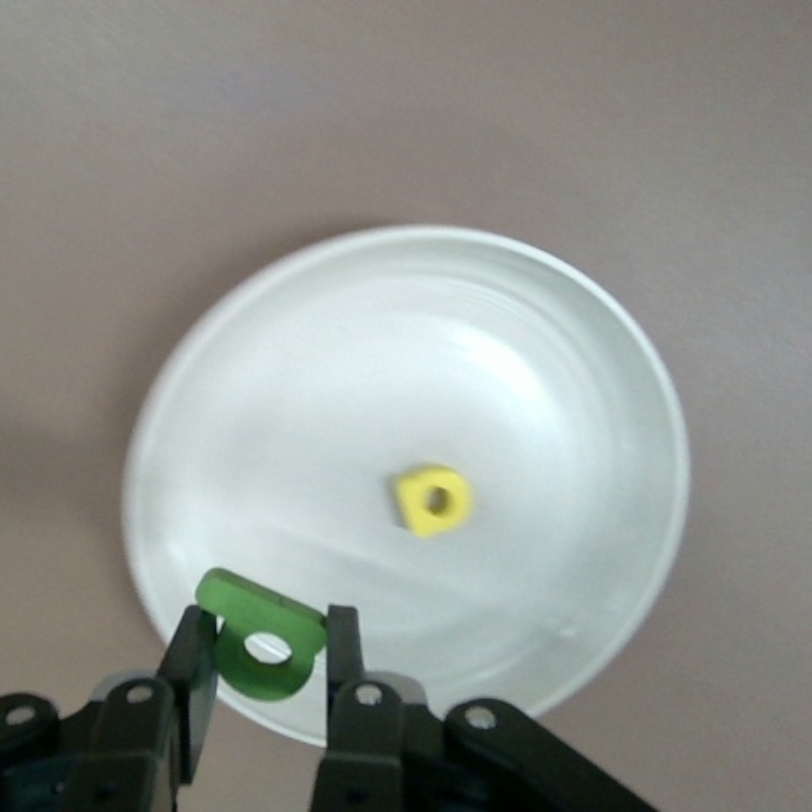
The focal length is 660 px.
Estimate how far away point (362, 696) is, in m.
0.116
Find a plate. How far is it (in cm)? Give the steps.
Location: (386, 354)
Endpoints: (153, 388), (680, 532)
Apparent size = √((680 - 153)² + (532 - 388)²) = 546 px
Real size ≈ 19.4 cm
Depth = focal length × real size / apparent size = 660 × 19.4 / 546 = 23.5 cm
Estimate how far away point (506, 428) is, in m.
0.245
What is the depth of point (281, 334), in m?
0.224
